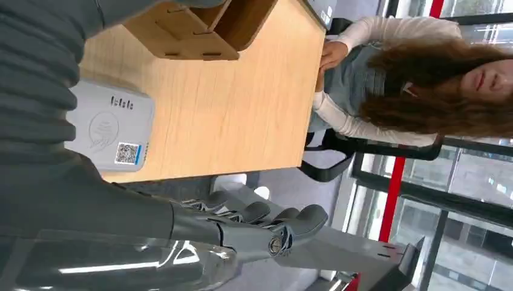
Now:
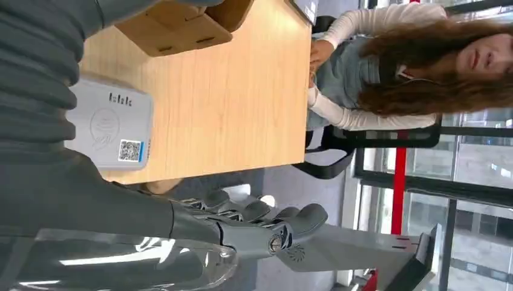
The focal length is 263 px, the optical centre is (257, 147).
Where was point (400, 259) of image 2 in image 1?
[384, 267]
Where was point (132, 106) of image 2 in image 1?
[133, 109]
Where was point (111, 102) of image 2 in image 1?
[112, 106]
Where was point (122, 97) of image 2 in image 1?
[124, 101]
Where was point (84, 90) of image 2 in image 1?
[86, 93]
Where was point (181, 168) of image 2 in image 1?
[177, 170]
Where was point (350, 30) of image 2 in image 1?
[364, 36]
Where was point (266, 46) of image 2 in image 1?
[276, 50]
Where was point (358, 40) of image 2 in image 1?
[369, 49]
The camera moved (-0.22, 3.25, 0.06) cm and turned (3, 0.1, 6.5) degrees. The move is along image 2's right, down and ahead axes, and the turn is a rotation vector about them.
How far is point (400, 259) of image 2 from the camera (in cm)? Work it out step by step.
In image 1: (384, 267)
Lens distortion: small
Without the rotation = (384, 267) rotated by (-3, -0.1, -6.5) degrees = (400, 268)
Parallax in y = 268 - 259 = 9 px, too small to triangulate
Estimated depth: about 94.2 cm
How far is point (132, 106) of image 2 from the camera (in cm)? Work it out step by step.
In image 1: (133, 109)
Lens distortion: small
Without the rotation = (133, 109) rotated by (-3, -0.1, -6.5) degrees = (130, 137)
Parallax in y = 137 - 106 = 31 px
Pixels from centre = 137 - 147 = -10 px
Depth = (focal length * move down - pixels from centre * move ahead) / parallax = (263 * 3.25 - (-10) * 0.06) / 31 = (854.75 - (-0.6)) / 31 = 855.35 / 31 = 27.6 cm
